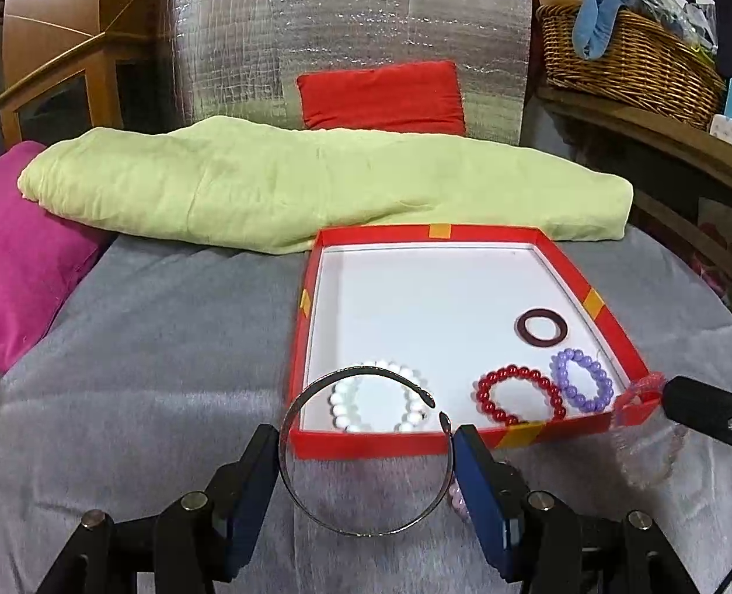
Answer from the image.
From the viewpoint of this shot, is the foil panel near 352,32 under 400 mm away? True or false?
false

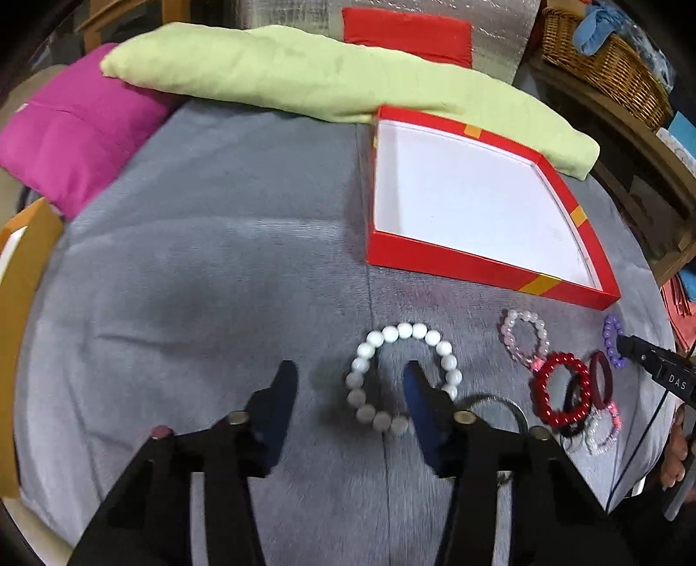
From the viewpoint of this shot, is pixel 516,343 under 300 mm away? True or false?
true

